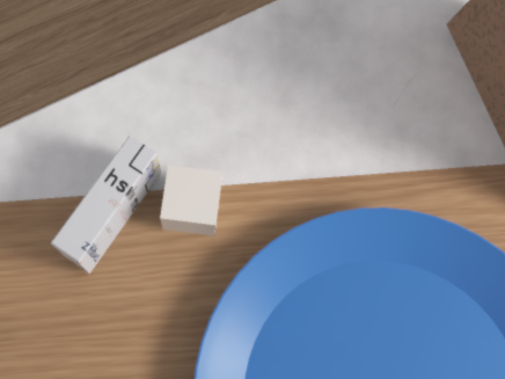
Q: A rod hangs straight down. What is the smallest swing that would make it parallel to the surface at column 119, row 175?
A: 90°
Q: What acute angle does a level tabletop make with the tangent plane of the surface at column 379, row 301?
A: 0°
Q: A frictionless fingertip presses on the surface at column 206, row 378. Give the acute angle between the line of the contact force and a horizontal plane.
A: 57°
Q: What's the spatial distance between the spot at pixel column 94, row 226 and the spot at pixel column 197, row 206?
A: 7 cm
